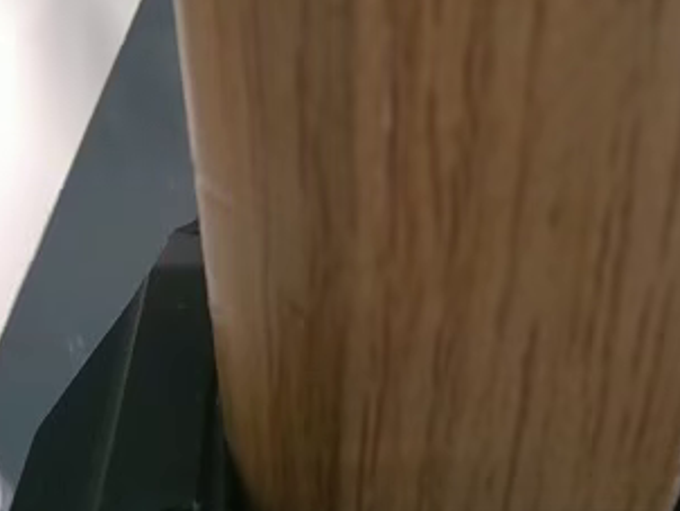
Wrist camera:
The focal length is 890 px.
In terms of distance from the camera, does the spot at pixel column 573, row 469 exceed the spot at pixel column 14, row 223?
No

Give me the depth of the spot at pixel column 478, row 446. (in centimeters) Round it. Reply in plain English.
About 6 centimeters.

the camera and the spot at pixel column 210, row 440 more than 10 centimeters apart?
No

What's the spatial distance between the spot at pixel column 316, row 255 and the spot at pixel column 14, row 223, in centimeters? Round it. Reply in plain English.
Straight line: 29 centimeters.

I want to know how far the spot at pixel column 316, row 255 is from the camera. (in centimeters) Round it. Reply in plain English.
Estimated at 5 centimeters.

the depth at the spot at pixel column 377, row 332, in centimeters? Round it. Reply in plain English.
Around 6 centimeters.

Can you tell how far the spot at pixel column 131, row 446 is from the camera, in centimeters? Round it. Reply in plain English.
About 6 centimeters.

